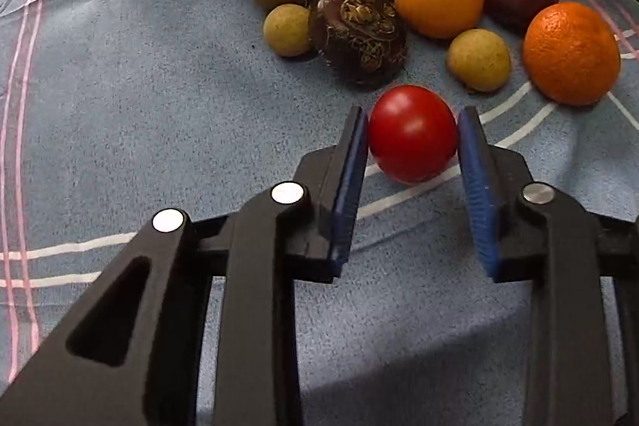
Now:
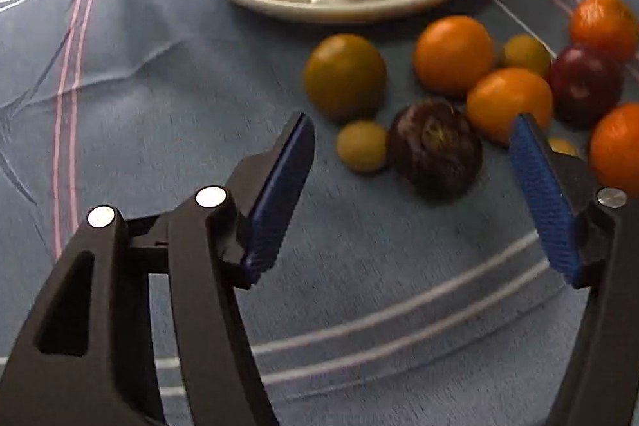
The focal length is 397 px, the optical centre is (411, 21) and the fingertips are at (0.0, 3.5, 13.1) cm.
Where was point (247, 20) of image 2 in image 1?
out of view
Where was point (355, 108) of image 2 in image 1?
out of view
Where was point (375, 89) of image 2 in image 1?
out of view
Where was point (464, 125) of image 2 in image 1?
[389, 11]
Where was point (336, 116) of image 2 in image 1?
[265, 1]
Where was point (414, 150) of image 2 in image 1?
[330, 24]
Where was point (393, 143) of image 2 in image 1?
[313, 21]
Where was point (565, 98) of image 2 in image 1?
out of view
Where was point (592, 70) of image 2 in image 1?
out of view
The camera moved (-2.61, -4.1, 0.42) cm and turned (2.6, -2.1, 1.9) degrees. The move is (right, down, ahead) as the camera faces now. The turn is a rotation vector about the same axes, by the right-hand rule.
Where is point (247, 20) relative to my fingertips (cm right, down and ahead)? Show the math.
Same point in image 1: out of view, so can't triangulate
Depth: about 22.3 cm
Right of the camera: about -9.8 cm
Down from the camera: about -0.1 cm
From the fingertips = (right, down, depth) - fingertips = (-9.8, -0.1, 22.3) - (0.0, 3.5, 13.1) = (-9.8, -3.6, 9.2) cm
Between the fingers? no
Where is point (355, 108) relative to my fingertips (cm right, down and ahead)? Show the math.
Same point in image 1: out of view, so can't triangulate
Depth: about 16.9 cm
Right of the camera = (x - centre x) * depth / focal length = (355 - 411) * 16.9 / 397 = -2.4 cm
Down from the camera = (y - centre y) * depth / focal length = (108 - 21) * 16.9 / 397 = 3.7 cm
From the fingertips = (right, down, depth) - fingertips = (-2.4, 3.7, 16.9) - (0.0, 3.5, 13.1) = (-2.4, 0.2, 3.8) cm
Between the fingers? no
